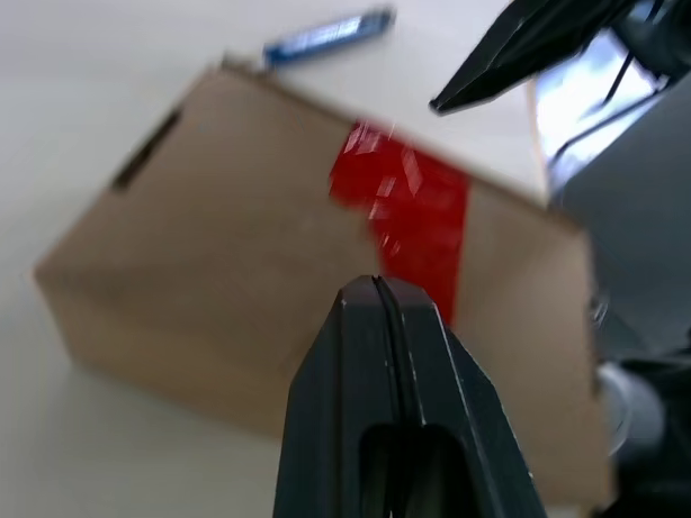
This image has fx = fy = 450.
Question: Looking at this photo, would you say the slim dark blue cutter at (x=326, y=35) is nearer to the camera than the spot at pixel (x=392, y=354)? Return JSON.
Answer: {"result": false}

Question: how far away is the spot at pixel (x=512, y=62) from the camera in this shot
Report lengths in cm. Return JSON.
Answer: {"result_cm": 12.3}

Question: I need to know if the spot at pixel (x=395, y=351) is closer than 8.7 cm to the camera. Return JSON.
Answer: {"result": true}

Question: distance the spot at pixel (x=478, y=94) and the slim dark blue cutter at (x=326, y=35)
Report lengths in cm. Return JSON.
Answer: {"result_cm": 13.0}

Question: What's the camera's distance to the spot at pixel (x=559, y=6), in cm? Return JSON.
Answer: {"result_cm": 11.3}

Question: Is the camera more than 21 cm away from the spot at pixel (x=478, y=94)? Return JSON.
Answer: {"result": false}

